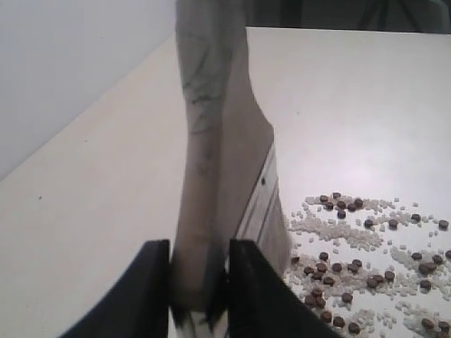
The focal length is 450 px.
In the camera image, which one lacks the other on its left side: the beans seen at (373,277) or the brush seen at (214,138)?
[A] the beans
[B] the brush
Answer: [B] the brush
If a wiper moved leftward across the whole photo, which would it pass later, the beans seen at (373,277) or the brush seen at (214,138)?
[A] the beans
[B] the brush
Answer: [B] the brush
